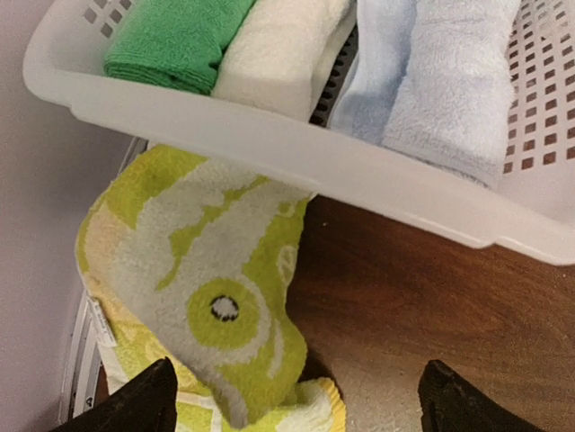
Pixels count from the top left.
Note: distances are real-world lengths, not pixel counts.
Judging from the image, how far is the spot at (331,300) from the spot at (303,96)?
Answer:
11.3 cm
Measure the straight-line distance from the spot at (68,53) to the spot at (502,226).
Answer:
18.6 cm
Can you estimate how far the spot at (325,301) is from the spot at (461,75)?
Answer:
13.9 cm
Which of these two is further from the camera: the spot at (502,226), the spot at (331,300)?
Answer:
The spot at (331,300)
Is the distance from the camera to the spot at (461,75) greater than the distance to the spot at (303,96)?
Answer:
No
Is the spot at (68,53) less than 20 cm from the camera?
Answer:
Yes
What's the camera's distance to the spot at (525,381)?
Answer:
16.0 cm
